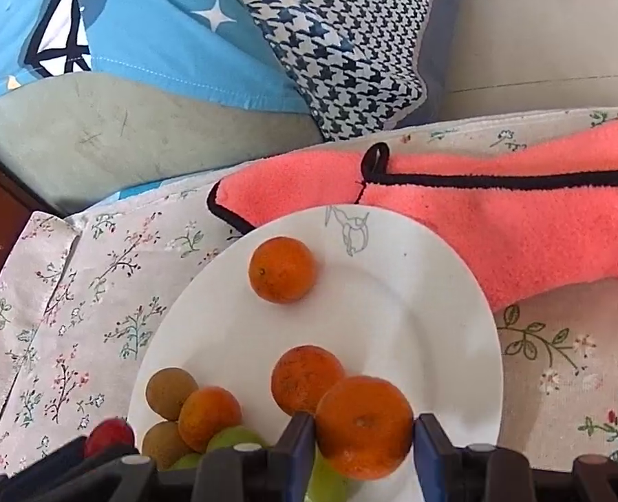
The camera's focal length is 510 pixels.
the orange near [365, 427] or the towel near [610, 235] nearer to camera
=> Pretty sure it's the orange.
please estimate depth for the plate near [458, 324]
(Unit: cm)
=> Depth: 19.5 cm.
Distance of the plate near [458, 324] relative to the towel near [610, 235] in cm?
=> That's roughly 6.9 cm.
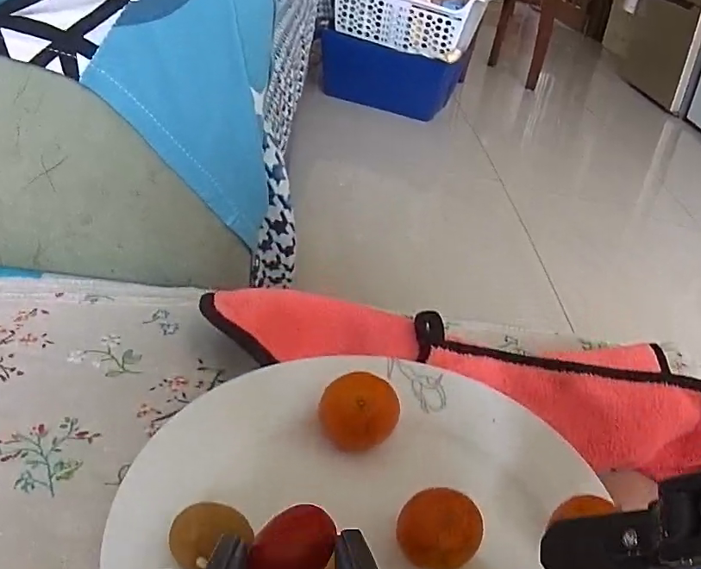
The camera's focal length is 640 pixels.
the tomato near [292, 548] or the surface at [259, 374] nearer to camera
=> Pretty sure it's the tomato near [292, 548].
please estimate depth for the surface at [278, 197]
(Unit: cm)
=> Depth: 46.9 cm.
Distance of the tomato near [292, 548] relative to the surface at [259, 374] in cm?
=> That's roughly 14.6 cm.
